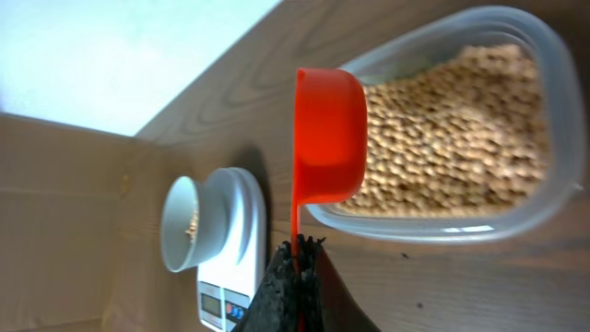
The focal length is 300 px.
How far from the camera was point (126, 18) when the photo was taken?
0.483 meters

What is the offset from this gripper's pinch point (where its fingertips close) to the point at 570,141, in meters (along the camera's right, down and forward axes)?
(0.113, -0.044, 0.026)

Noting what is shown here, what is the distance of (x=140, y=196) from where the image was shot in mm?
868

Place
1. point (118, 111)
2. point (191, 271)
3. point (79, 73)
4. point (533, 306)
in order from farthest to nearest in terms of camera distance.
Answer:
point (118, 111) → point (79, 73) → point (191, 271) → point (533, 306)

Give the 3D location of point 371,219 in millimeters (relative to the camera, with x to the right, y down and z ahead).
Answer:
(49, 34, 187)

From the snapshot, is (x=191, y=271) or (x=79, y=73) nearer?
(x=191, y=271)

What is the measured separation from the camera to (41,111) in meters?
0.873

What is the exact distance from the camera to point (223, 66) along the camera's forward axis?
0.563m

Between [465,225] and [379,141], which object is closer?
[465,225]

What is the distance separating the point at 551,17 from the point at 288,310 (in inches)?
9.51

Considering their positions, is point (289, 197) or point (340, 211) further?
point (289, 197)

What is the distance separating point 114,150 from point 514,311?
46.39 inches

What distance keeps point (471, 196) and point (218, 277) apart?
339 millimetres

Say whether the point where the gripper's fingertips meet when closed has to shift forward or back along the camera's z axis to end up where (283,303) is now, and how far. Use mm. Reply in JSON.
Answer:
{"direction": "back", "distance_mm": 28}

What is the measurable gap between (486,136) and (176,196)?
38.2 cm

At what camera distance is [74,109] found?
85.9 centimetres

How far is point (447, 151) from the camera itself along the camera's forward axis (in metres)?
0.174

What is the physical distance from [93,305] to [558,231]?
46.54 inches

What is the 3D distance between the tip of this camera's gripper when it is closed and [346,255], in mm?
197

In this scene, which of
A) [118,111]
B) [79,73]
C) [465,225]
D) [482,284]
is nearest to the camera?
[465,225]

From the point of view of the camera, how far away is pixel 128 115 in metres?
0.894

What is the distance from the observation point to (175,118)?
736 millimetres

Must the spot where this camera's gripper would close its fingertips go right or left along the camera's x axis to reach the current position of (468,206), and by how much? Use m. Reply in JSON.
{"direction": "right", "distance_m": 0.100}

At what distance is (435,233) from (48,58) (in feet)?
2.534

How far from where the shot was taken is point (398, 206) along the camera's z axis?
0.194m

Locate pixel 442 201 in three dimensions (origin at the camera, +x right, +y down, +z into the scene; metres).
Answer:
(0.089, 0.022, 0.177)

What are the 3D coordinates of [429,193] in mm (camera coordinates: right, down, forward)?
(85, 18, 184)
